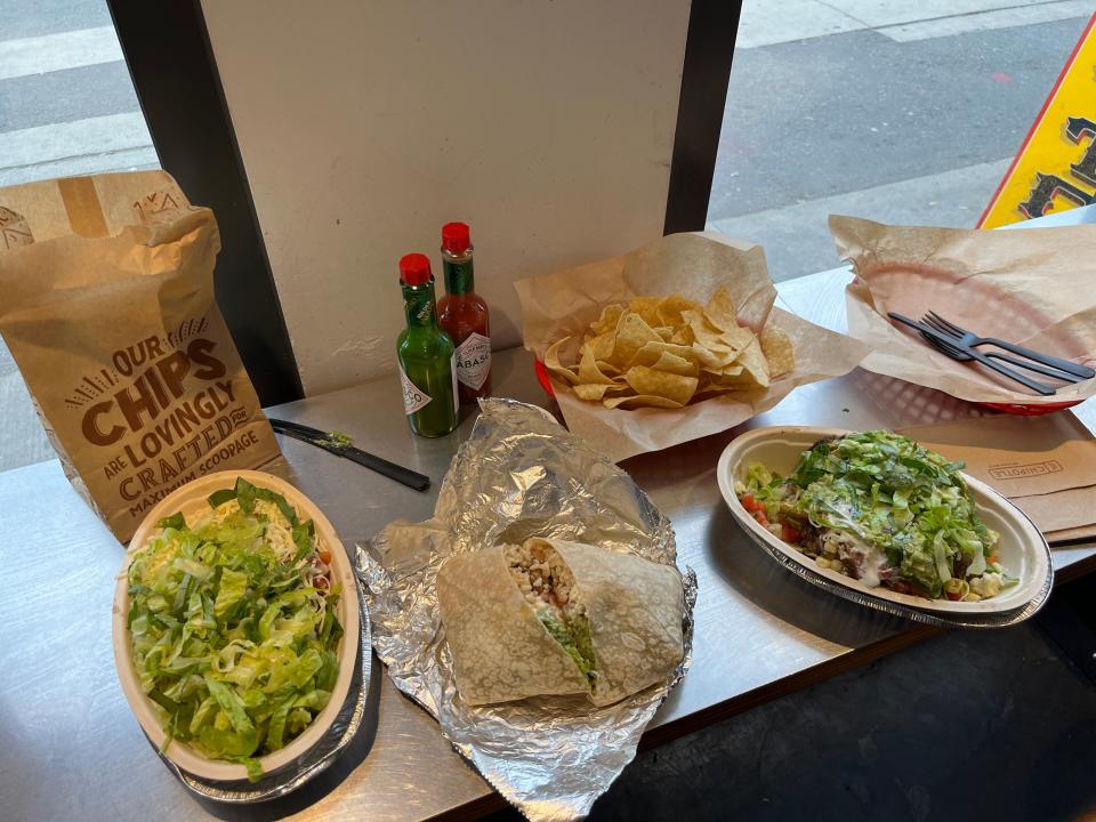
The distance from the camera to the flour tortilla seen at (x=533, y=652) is 0.62 m.
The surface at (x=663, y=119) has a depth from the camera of 0.82 m.
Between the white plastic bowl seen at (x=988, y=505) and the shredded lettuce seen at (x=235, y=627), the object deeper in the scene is the white plastic bowl.
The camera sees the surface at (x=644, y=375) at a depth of 0.77 m.
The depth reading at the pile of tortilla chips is 0.76 m.
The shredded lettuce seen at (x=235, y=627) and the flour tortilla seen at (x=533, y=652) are 0.18 m apart.
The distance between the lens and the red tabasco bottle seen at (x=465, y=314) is 0.77 m.
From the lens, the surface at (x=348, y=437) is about 0.81 m away.
